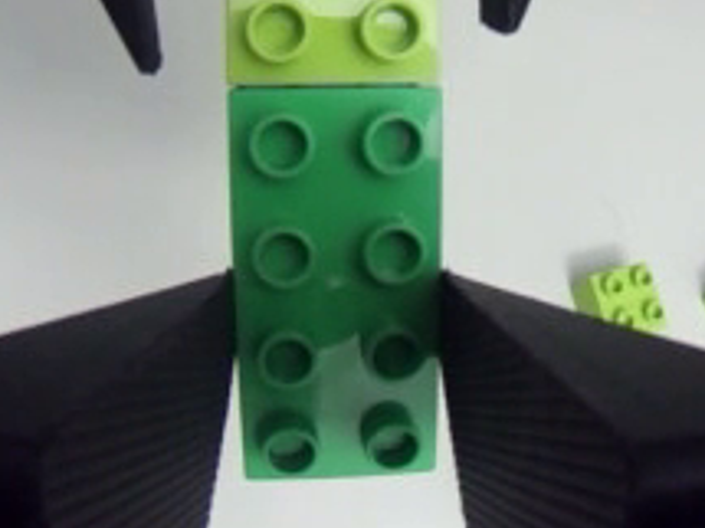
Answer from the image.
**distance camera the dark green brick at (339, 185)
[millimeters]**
Around 107 millimeters.

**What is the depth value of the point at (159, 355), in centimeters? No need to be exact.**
Roughly 7 centimeters from the viewpoint.

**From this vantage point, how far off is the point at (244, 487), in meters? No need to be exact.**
Its depth is about 0.27 meters.

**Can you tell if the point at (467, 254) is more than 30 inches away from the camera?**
No

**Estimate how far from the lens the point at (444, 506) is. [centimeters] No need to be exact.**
The point at (444, 506) sits about 28 centimeters away.

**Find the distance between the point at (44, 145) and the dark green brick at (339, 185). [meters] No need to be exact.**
That's roughly 0.23 meters.

